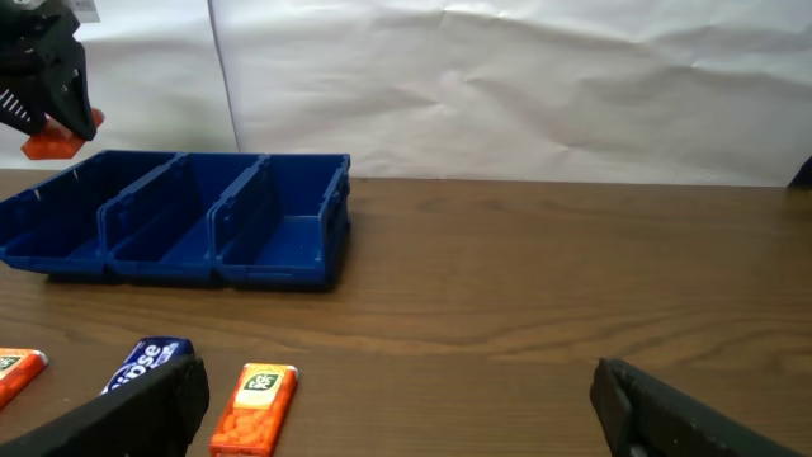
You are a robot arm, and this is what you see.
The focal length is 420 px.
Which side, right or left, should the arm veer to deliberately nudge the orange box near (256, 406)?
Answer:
left
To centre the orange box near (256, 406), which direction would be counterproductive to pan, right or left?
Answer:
right
